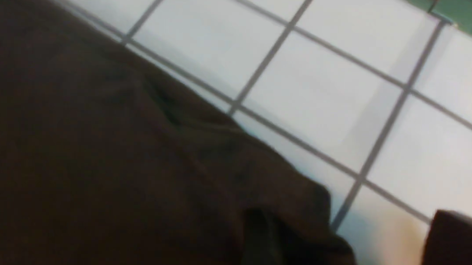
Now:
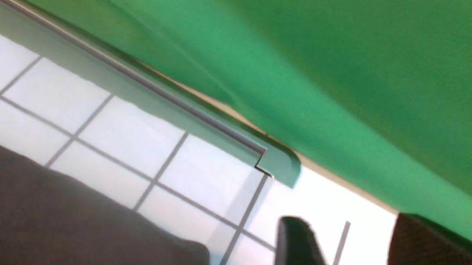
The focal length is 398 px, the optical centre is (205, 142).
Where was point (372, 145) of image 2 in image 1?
out of view
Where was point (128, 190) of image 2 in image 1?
[257, 36]
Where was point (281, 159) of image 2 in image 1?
[466, 3]
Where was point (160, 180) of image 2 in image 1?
[298, 24]
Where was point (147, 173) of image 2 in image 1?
[282, 16]
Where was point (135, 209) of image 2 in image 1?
[268, 59]
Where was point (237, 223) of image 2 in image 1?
[405, 82]
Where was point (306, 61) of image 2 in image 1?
out of view
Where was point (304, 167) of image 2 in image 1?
out of view
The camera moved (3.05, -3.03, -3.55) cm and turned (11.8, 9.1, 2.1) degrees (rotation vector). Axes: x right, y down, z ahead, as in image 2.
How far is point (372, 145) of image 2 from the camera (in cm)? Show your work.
Same point in image 1: out of view, so can't triangulate
Estimated depth: about 18.8 cm
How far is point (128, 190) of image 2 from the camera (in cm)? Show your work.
Same point in image 1: (257, 36)
Lens distortion: small
With the camera's turn undone = (257, 36) rotated by (-11.8, -9.1, -2.1) degrees = (190, 120)
Disparity in y = 120 - 190 = -70 px
Pixels from centre = 120 - 142 = -22 px
Depth = (focal length * move down - pixels from centre * move ahead) / disparity = (398 * (-3.03) - (-22) * (-3.55)) / (-70) = (-1205.94 - 78.1) / (-70) = -1284.04 / (-70) = 18.3 cm
